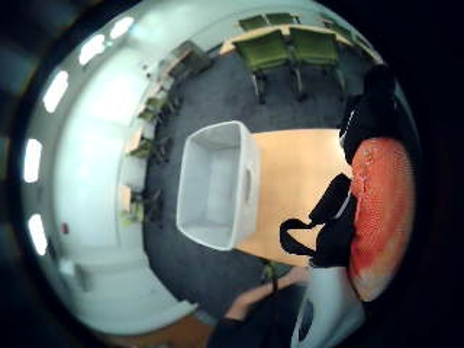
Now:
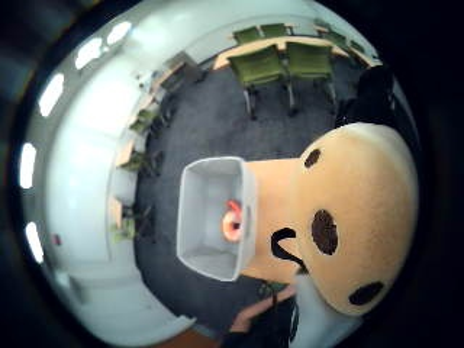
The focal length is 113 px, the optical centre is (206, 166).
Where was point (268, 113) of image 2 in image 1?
[277, 98]
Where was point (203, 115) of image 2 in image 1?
[211, 101]
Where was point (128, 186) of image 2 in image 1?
[137, 172]
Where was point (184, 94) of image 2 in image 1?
[192, 82]
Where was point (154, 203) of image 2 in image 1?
[163, 189]
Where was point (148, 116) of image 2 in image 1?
[157, 104]
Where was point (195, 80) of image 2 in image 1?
[202, 68]
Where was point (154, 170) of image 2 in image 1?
[163, 156]
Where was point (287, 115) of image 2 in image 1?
[296, 100]
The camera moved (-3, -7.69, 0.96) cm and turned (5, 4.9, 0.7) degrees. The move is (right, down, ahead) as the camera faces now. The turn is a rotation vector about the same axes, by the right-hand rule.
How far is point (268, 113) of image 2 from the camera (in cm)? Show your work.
Match in image 1: (277, 98)
Lens distortion: too large to triangulate
Depth by eye ≈ 118.1 cm
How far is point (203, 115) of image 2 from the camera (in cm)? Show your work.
Match in image 1: (211, 101)
Lens distortion: too large to triangulate
Depth by eye ≈ 182.3 cm
